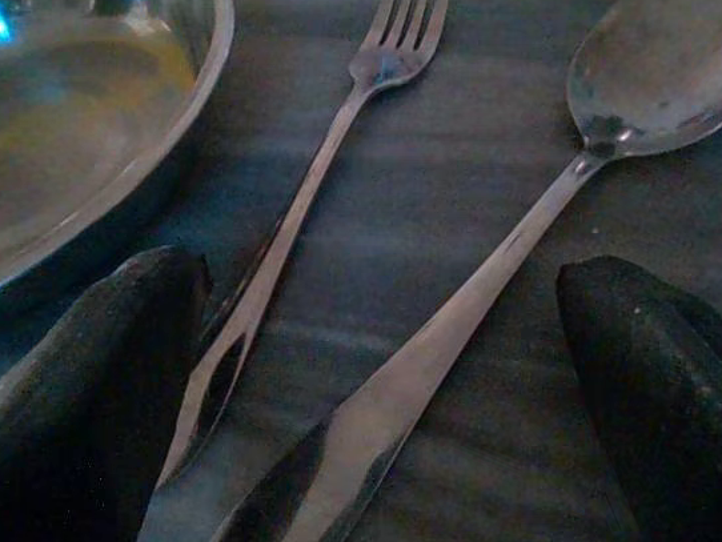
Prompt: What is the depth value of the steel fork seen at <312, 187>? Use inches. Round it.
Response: 5 in

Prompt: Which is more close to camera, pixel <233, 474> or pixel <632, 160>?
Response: pixel <233, 474>

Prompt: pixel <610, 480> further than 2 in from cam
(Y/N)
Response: Y

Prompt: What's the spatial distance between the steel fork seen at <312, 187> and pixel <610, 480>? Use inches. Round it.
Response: 3 in

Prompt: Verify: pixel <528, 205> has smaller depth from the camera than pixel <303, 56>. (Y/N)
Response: Y

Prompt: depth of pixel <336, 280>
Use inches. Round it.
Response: 5 in

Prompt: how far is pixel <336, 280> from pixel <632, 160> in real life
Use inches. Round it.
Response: 3 in

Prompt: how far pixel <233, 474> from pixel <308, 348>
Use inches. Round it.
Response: 1 in

